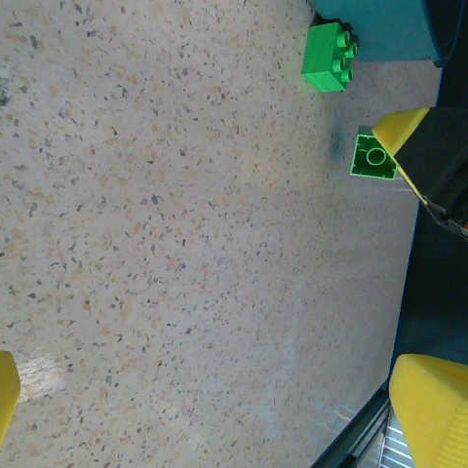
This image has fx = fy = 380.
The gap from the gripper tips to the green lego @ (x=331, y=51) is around 0.22 meters.
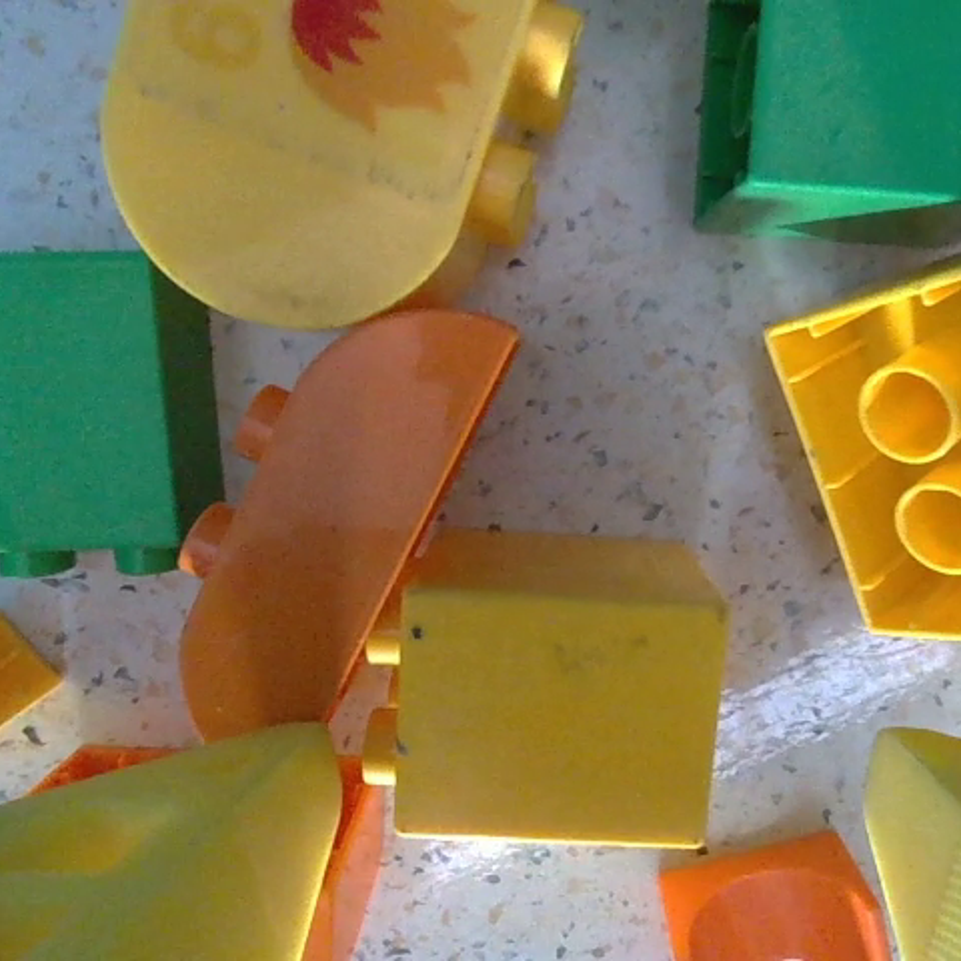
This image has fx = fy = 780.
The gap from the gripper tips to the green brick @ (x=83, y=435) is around 0.08 meters.
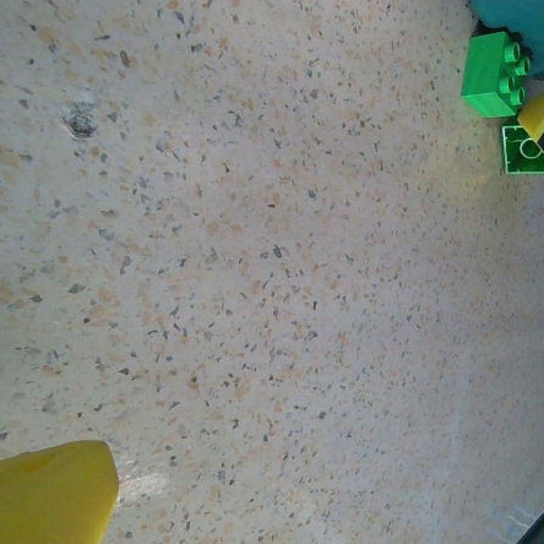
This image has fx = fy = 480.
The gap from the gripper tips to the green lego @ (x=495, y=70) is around 0.22 meters.
